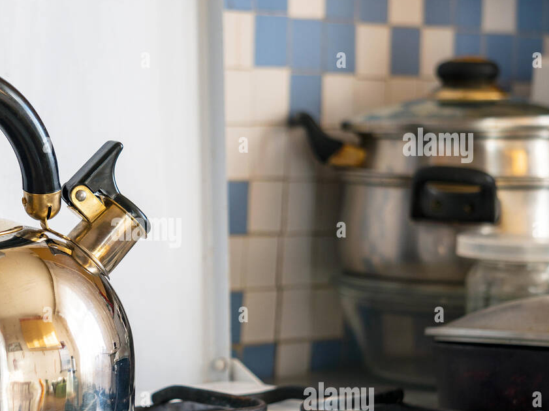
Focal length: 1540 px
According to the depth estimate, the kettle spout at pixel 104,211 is 97.5 cm from the camera.
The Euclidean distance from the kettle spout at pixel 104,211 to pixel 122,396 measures 12.6 cm.
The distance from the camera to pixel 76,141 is 124.9 cm.
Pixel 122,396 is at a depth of 92.1 cm.
